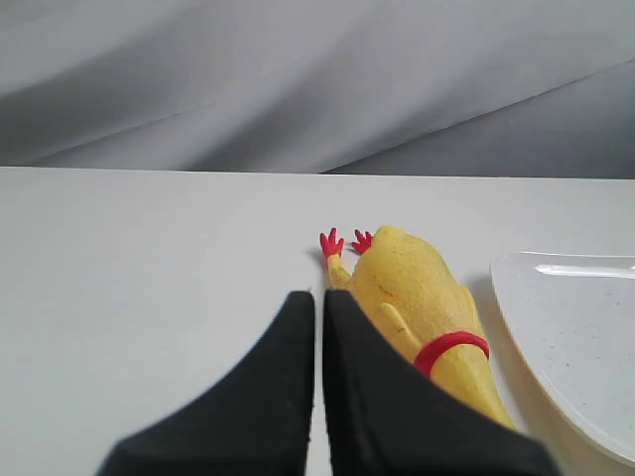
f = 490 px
Relative to where the hand is now, is the plate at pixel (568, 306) left or right? -> right
How far in front of the tool tip does the plate sit along the gripper's axis, ignoring sideways offset? No need to be exact. -> about 277 millimeters
